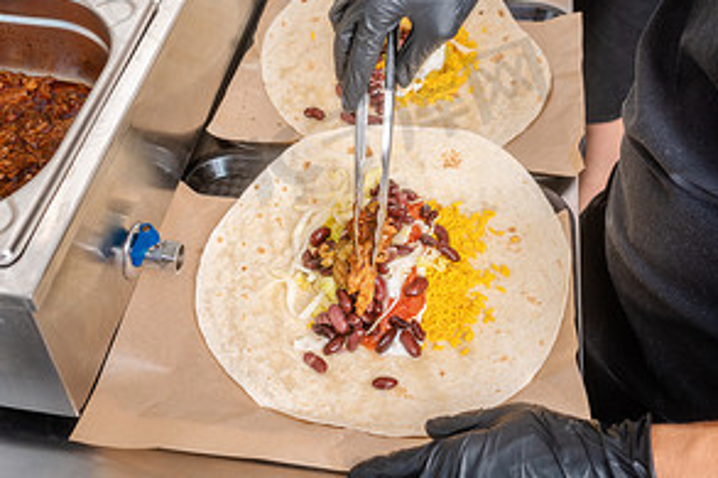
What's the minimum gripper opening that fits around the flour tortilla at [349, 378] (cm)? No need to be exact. Approximately 30 centimeters
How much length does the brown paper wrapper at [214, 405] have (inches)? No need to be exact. Approximately 14 inches
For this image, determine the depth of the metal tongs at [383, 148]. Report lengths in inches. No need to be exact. Approximately 34 inches
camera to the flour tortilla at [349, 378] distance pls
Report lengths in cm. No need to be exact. Approximately 83 centimeters
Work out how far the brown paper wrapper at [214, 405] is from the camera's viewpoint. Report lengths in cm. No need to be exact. Approximately 80 centimeters
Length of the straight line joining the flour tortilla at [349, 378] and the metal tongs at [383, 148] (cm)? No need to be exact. Approximately 17 centimeters
